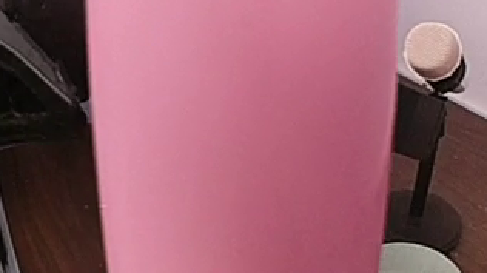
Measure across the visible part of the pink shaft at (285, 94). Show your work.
Real span: about 3.4 cm
Endpoints: (94, 96), (393, 93)
Span in pixels = sqrt((393 - 94)^2 + (96 - 93)^2) = 299 px
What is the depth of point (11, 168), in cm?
70.6
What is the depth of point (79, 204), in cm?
63.1
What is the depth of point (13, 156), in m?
0.73
